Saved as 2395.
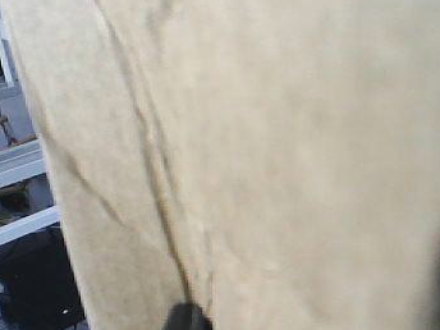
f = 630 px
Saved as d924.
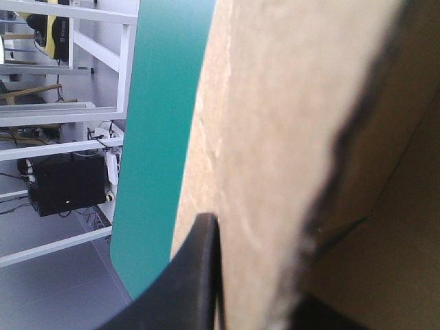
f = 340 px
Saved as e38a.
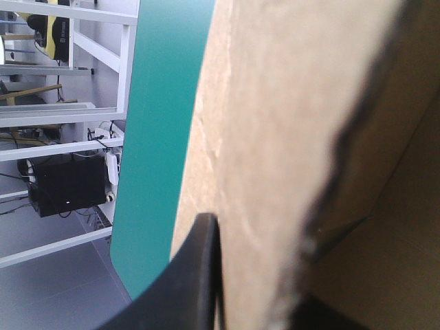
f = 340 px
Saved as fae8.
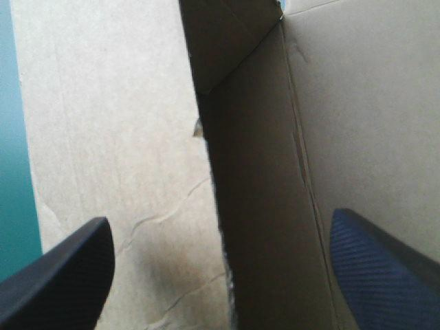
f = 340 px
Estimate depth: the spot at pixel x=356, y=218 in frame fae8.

~0.3 feet

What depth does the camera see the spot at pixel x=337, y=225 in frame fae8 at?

~0.4 feet

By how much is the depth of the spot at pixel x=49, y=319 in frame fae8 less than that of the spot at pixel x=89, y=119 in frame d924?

7.0 feet

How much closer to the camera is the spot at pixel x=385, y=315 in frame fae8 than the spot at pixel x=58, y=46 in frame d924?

10.1 feet

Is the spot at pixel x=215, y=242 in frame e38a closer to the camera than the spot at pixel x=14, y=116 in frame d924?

yes

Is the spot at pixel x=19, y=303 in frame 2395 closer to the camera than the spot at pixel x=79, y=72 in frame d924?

yes

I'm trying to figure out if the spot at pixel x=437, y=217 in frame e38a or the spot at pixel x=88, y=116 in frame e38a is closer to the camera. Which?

the spot at pixel x=437, y=217 in frame e38a

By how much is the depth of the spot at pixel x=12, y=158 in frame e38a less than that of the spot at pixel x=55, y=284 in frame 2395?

1.1 feet

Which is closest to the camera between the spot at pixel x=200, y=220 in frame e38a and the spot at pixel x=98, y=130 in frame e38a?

the spot at pixel x=200, y=220 in frame e38a

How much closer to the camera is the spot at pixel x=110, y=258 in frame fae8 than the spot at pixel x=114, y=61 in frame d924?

7.4 feet

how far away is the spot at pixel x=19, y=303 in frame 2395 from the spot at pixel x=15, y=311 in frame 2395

~0.1 feet

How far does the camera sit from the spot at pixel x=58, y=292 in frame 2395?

~7.8 feet

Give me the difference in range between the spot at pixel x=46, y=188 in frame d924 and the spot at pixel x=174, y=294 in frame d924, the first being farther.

~6.9 feet

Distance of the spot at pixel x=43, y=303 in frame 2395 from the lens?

~7.7 feet

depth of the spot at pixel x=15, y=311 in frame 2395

~7.5 feet

